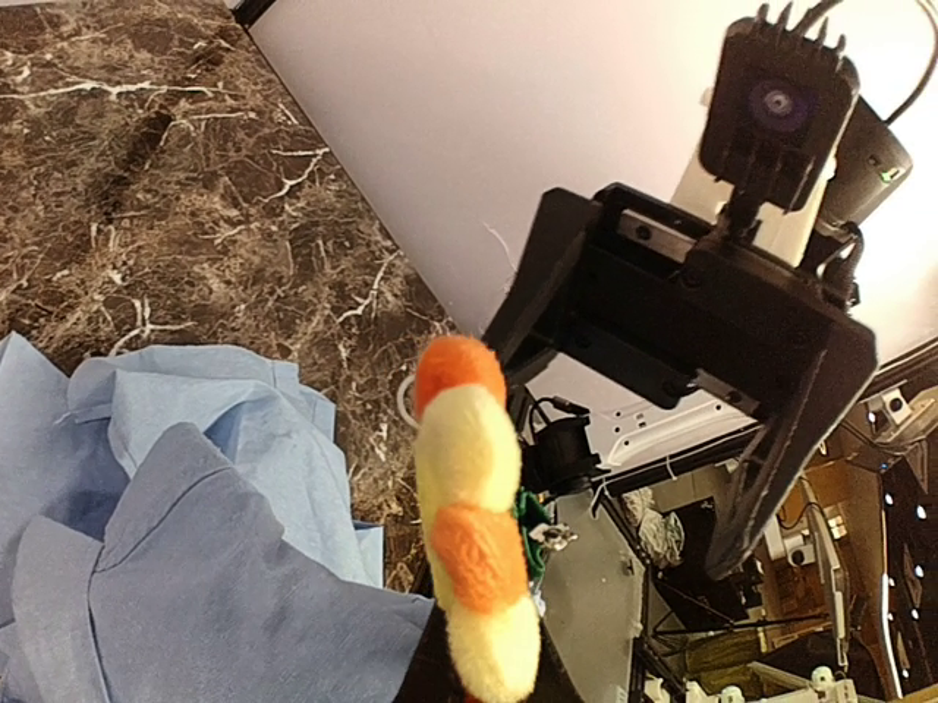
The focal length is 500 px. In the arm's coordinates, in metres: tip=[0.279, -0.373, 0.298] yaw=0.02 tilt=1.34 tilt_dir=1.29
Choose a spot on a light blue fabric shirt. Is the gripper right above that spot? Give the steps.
Light blue fabric shirt: pixel (186, 560)
Spot straight below the gripper: (114, 642)
Offset right in the picture ≈ -0.027 m, ignoring height (the point only appears right of the landing spot because of the viewpoint)
Offset up in the picture ≈ 0.022 m
Picture right, in the arm's axes = (cos(yaw), sin(yaw)) = (cos(0.02), sin(0.02)) = (1.000, 0.020)
Picture up, in the arm's axes = (-sin(yaw), cos(yaw)) = (-0.020, 1.000)
Move = offset right × picture right + offset up × picture up = -0.027 × (1.000, 0.020) + 0.022 × (-0.020, 1.000) = (-0.027, 0.021) m
New position = tip + move = (0.279, -0.373) + (-0.027, 0.021) = (0.252, -0.352) m
Length of the move = √((-0.027)² + 0.021²) = 0.034 m
Lined up (within 0.02 m)? 0.034 ≥ 0.02, so no
